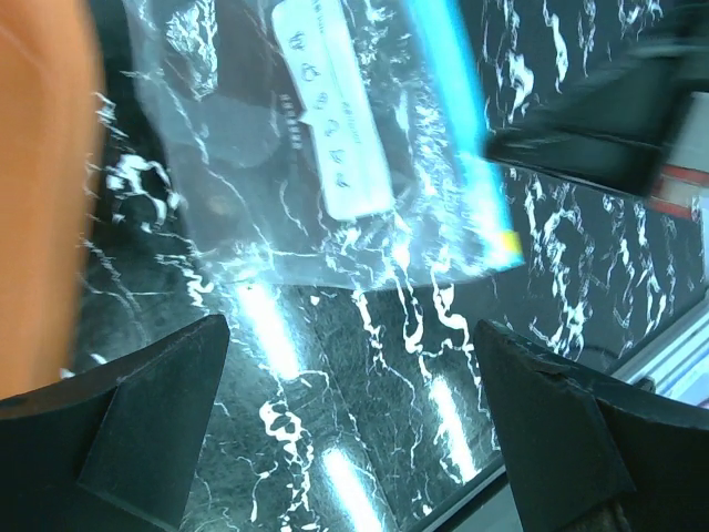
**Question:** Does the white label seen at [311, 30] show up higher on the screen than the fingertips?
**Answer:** Yes.

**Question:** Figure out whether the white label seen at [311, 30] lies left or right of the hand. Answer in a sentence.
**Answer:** In the photo, the white label seen at [311, 30] is found to the left of the gripper.

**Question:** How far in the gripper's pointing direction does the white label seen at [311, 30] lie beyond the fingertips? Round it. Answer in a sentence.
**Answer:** For the fingertips to be even with the white label seen at [311, 30], the arm must advance 22 cm.

